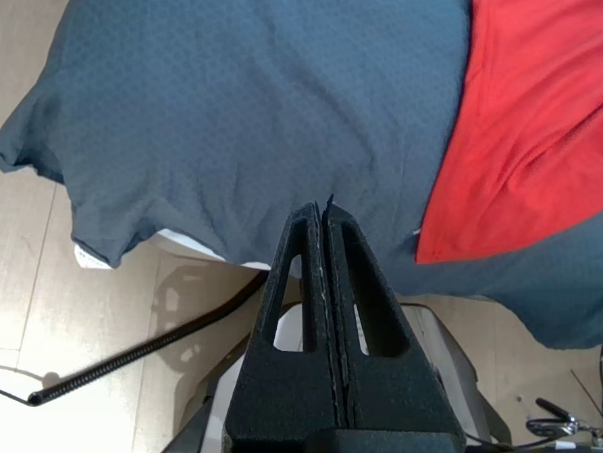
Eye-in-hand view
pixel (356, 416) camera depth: 7cm.
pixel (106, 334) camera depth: 77cm.
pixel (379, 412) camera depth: 7cm.
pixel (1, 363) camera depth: 70cm.
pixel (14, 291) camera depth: 73cm.
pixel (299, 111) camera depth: 33cm.
